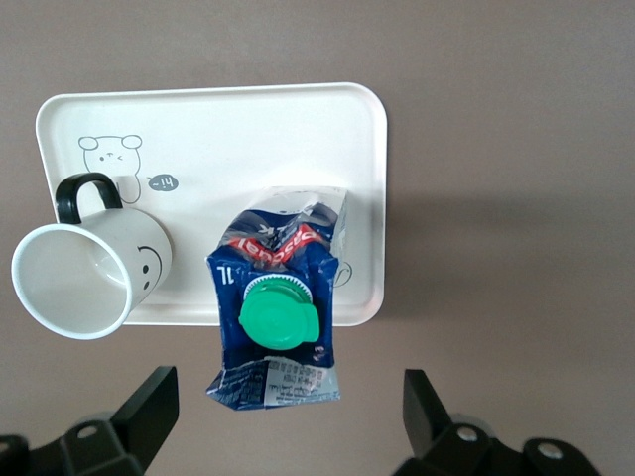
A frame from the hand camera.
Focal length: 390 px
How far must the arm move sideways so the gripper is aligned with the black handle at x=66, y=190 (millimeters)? Close to 177 mm to the left.
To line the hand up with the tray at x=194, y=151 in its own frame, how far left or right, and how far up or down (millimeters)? You'd move 99 mm to the left and 117 mm up.
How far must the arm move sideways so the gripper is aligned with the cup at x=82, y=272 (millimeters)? Close to 202 mm to the left.
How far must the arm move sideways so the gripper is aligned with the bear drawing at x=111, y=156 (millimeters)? Close to 177 mm to the left.
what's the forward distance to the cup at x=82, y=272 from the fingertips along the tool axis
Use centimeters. 18.6 cm more.
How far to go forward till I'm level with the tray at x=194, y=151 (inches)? Approx. 7.6 in.
